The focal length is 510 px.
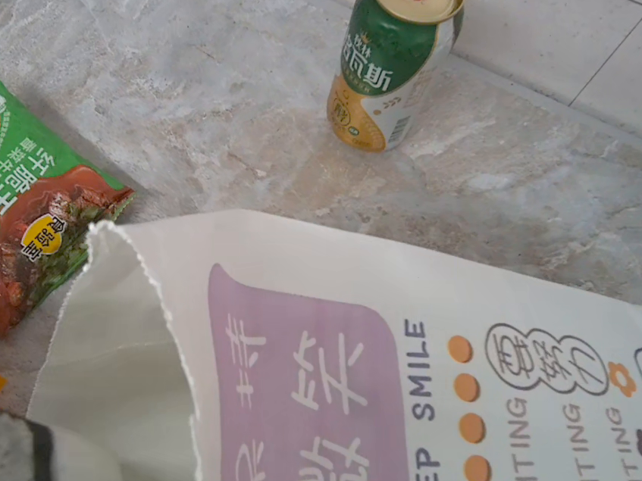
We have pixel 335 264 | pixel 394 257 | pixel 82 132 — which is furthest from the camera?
pixel 82 132

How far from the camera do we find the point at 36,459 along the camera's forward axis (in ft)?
0.312

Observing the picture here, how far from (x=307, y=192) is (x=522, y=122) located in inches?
7.24

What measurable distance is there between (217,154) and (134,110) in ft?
0.259

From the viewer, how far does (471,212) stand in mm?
405

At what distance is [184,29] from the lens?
438 mm

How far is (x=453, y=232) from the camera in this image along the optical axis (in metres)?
0.394

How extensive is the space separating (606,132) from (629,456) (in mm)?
307

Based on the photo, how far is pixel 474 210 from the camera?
40.6cm

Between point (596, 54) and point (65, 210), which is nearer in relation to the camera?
point (65, 210)

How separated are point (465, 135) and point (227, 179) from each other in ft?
0.622

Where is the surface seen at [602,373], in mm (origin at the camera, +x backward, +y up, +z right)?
(-234, -51, 109)

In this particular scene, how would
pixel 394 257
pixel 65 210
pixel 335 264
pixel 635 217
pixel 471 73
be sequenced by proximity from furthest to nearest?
1. pixel 471 73
2. pixel 635 217
3. pixel 65 210
4. pixel 394 257
5. pixel 335 264

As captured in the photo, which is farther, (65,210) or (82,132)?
(82,132)

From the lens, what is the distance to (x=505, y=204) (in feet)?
1.356

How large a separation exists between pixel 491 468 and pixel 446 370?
0.031 meters

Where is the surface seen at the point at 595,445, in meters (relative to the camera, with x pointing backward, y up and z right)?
(-0.208, -0.070, 0.096)

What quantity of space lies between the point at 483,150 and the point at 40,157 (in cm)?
33.1

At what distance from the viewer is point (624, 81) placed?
0.462 meters

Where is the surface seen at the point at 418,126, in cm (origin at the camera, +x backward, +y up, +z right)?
(-43.1, 8.2, 7.1)

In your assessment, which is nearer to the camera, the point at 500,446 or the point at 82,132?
the point at 500,446

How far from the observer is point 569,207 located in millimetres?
421

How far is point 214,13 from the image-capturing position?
0.451 m
